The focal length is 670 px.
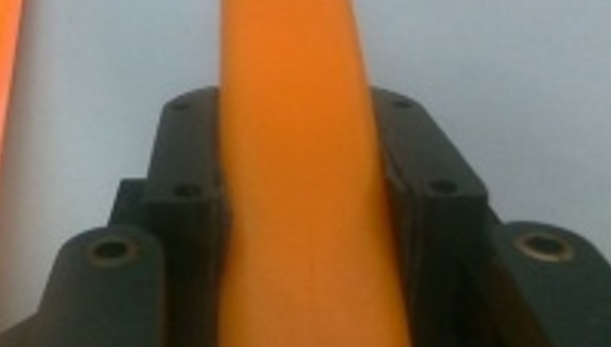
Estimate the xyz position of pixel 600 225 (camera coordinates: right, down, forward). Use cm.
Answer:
(7.3, 1.3, 18.0)

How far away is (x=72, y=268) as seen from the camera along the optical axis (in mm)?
68

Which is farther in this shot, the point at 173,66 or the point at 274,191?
the point at 173,66

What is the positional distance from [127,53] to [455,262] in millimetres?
150

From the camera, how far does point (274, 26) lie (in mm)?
119

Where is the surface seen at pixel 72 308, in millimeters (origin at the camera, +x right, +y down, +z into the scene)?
(-22, 13, 62)

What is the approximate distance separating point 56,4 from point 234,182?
0.511 ft

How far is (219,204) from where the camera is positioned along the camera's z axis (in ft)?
0.272

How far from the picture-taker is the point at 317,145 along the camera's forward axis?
9.4cm

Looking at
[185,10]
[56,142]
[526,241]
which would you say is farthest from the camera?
[185,10]

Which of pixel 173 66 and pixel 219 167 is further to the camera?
pixel 173 66

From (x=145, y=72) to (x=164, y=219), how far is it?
13.2 cm

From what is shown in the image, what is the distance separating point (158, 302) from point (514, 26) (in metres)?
0.183

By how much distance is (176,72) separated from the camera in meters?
0.200

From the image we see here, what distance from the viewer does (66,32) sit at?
20.7 centimetres

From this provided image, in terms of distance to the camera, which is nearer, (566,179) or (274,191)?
(274,191)

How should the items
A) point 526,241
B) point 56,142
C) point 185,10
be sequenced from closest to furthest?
point 526,241 → point 56,142 → point 185,10

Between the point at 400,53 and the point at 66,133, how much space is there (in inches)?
4.10

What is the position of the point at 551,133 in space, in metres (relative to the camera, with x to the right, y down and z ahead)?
(0.068, -0.012, 0.195)

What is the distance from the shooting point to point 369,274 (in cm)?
8.3

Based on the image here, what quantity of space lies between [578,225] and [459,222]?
112 millimetres

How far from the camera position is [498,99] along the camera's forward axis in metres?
0.201

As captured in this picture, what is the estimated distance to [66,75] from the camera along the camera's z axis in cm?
19.7
